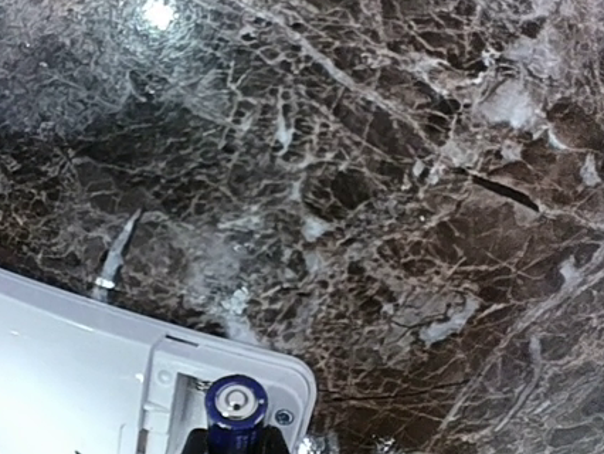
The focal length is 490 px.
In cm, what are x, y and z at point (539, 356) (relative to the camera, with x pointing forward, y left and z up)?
(10.5, -5.7, -3.1)

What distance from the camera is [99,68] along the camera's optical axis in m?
0.105

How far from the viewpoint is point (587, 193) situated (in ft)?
0.325

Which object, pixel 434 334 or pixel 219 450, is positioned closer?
pixel 219 450

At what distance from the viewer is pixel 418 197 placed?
0.103 m

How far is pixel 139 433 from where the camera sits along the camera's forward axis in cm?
9.9

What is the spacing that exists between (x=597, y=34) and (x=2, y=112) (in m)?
0.151

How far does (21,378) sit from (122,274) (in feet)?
0.120

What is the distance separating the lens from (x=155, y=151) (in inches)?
4.20

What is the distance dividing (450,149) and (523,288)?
0.118 ft

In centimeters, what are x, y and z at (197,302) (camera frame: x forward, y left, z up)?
(11.1, 2.4, -1.8)

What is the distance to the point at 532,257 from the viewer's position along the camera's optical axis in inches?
4.02

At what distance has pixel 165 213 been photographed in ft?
0.356

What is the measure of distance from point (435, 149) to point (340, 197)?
0.076 feet

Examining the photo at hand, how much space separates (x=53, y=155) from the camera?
0.358 feet

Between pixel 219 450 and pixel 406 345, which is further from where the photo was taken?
pixel 406 345

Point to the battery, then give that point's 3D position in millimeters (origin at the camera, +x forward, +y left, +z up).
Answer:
(234, 406), at (76, 10, -30)
